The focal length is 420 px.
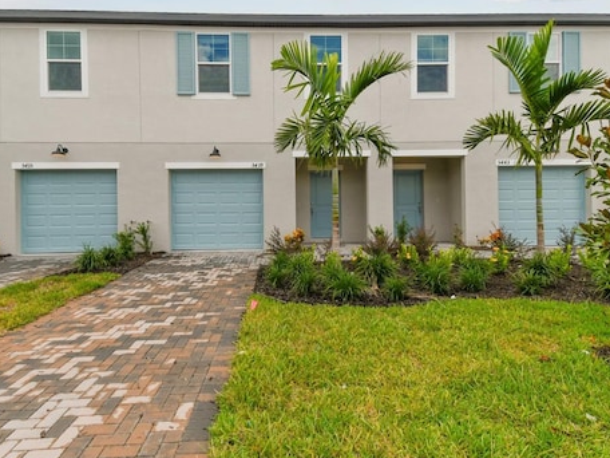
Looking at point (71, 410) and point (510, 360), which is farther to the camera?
point (510, 360)

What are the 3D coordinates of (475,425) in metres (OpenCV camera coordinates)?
(1.04, 1.19, 2.64)

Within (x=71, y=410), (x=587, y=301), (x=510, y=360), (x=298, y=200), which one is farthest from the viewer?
(x=298, y=200)

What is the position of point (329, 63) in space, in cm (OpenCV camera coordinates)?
(37, -249, 619)

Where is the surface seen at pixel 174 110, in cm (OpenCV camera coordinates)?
(-337, -305, 1056)

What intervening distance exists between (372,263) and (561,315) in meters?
2.48

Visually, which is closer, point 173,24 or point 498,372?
point 498,372

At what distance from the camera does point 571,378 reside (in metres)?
3.29

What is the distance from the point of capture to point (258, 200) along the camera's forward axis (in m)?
11.1

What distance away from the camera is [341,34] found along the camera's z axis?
34.8 ft

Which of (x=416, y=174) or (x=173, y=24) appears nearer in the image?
(x=173, y=24)

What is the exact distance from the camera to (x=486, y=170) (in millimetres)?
11084

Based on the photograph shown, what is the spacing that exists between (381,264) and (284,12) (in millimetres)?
7560

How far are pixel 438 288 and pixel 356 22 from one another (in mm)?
7435

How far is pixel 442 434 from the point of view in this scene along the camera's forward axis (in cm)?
255

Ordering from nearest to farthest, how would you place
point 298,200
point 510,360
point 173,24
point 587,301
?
point 510,360 → point 587,301 → point 173,24 → point 298,200

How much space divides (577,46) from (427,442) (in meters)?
12.0

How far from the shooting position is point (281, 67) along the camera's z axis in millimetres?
6578

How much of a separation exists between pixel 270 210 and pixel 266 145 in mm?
1709

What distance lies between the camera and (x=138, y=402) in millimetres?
3009

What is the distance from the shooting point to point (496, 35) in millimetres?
10638

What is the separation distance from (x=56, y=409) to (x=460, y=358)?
10.4ft

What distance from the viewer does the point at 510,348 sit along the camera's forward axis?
156 inches
